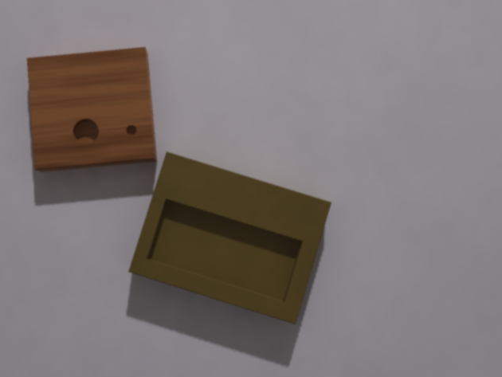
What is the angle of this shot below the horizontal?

84 degrees.

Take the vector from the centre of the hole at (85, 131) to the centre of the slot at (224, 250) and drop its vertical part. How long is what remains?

112 mm.

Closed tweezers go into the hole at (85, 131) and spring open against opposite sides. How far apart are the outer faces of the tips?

16 mm.

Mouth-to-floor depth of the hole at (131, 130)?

3 mm.

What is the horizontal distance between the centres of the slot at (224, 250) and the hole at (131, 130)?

93 mm.

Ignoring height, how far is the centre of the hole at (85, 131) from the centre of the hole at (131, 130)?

28 mm.

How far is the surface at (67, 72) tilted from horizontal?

0 degrees.

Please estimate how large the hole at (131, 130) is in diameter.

6 mm.

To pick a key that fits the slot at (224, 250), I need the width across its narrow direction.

38 mm.

